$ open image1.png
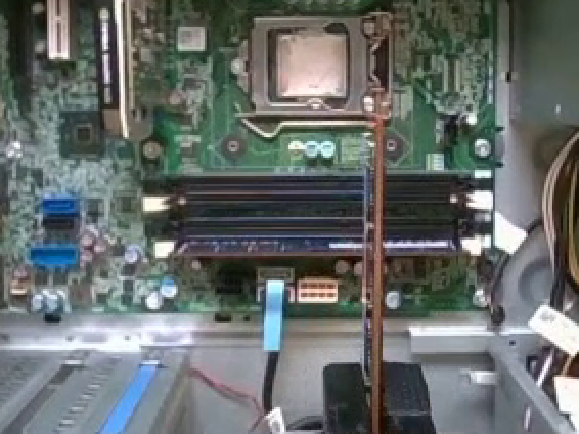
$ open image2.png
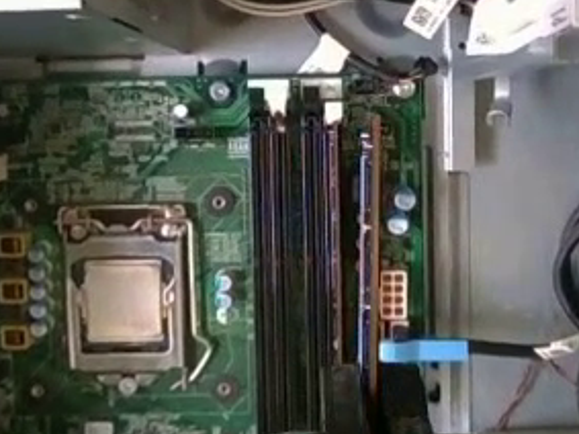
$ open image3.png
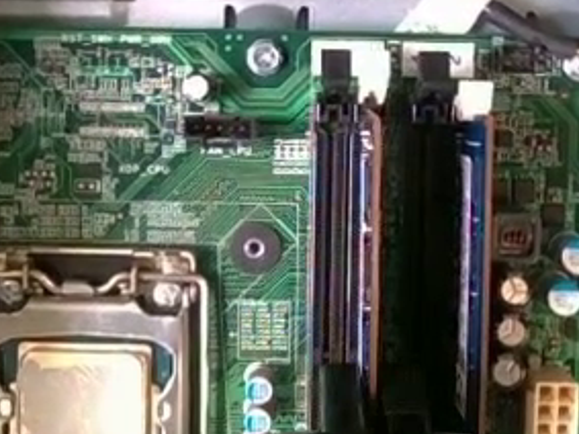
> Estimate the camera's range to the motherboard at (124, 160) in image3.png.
0.185 meters
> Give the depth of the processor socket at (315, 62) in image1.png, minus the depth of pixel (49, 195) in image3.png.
0.189 meters
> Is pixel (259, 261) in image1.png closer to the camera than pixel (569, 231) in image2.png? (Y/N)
N
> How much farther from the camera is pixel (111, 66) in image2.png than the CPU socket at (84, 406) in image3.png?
0.131 meters
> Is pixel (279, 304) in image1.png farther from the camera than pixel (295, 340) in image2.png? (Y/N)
Y
